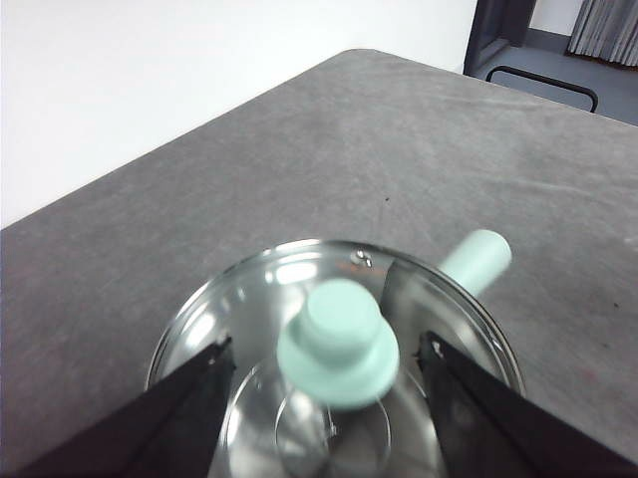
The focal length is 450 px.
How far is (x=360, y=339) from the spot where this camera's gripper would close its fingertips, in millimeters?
44

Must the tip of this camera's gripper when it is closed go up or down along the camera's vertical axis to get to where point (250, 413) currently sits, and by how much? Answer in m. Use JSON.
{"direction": "down", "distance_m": 0.063}

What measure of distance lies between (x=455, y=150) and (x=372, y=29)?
1.387 feet

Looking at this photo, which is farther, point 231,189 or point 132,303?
point 231,189

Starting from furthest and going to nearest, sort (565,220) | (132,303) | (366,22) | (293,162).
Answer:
(366,22)
(293,162)
(565,220)
(132,303)

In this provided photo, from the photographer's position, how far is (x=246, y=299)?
24.5 centimetres

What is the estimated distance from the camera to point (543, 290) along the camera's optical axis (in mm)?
427

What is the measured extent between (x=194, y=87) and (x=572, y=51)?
3.115m

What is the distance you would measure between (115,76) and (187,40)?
0.106 metres

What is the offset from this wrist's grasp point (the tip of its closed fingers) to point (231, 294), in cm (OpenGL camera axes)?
(-5.1, 0.1, -11.6)

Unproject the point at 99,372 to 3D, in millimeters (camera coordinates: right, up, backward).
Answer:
(-175, -103, -351)

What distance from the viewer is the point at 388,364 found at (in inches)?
6.98

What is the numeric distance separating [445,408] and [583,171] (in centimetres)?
56.7

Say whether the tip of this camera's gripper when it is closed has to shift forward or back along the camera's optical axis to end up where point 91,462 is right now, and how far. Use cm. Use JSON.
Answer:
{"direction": "back", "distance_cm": 5.3}

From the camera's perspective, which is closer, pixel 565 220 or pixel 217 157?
pixel 565 220

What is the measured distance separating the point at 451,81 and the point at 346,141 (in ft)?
0.874

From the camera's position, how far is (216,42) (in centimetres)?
59.4

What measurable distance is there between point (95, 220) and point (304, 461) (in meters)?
0.361

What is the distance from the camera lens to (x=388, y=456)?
0.234 meters

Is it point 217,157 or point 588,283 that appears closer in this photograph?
point 588,283

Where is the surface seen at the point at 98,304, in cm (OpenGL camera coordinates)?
(-20.0, -5.7, -39.8)

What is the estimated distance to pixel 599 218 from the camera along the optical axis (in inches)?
19.82

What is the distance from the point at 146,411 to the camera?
0.277 ft

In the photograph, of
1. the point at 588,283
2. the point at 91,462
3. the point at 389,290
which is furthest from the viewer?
the point at 588,283

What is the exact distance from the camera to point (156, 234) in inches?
18.31

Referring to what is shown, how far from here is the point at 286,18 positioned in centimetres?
68.1

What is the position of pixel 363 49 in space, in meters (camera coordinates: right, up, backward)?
(0.069, 0.355, -0.845)
